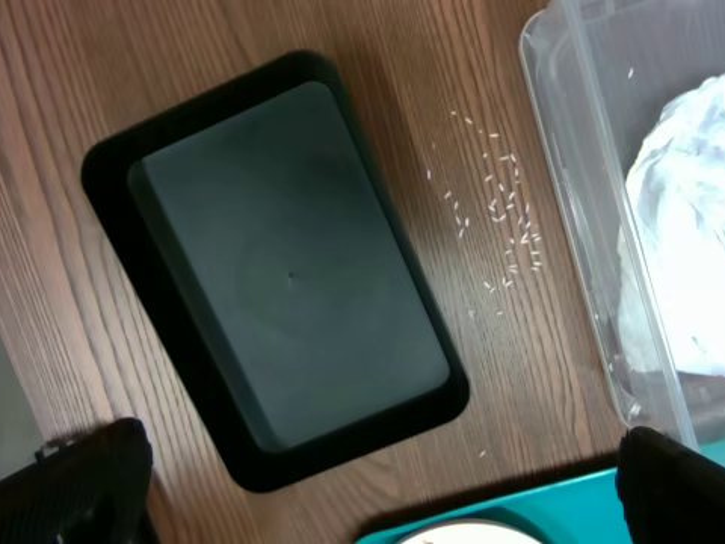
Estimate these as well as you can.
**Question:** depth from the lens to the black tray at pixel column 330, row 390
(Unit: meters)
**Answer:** 0.387 meters

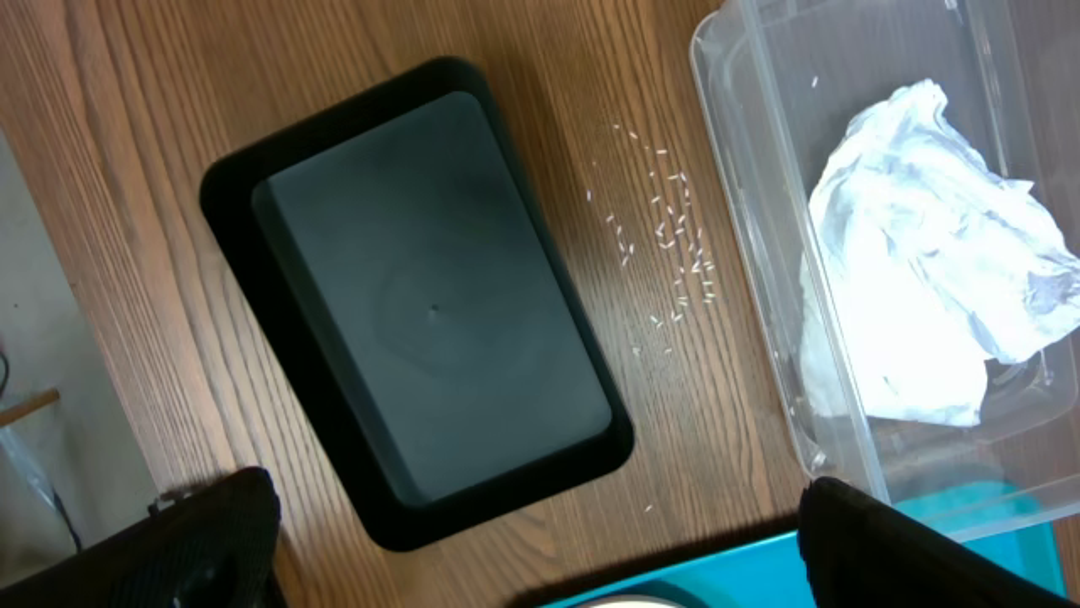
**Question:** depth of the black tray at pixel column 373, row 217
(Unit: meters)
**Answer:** 0.362 meters

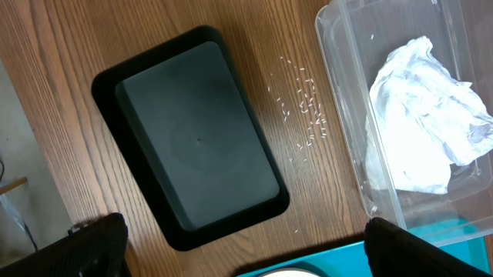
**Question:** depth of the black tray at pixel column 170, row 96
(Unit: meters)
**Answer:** 0.364 meters

